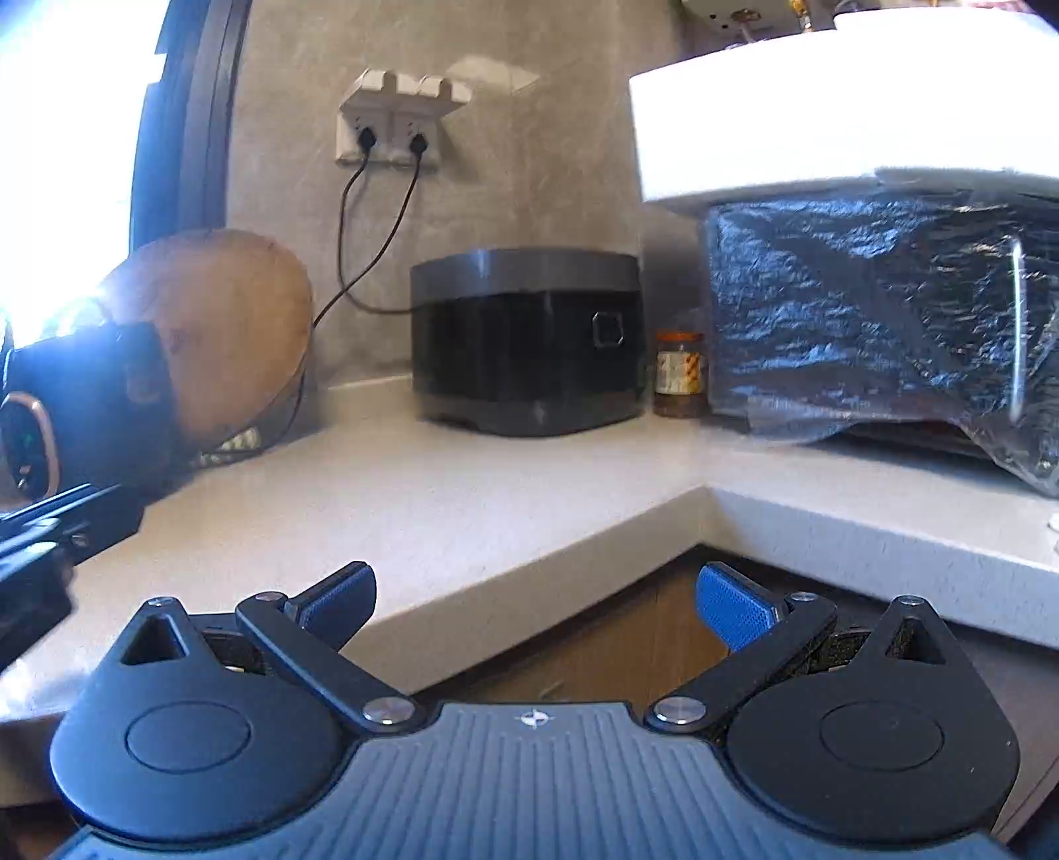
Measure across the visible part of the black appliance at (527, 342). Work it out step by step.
True size ≈ 31.6 cm
Edge pixels: (412, 344), (644, 340)
Size in pixels = √((644 − 412)² + (344 − 340)²) = 232 px
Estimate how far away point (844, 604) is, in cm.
30.9
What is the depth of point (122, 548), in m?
0.287
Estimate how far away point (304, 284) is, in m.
0.598
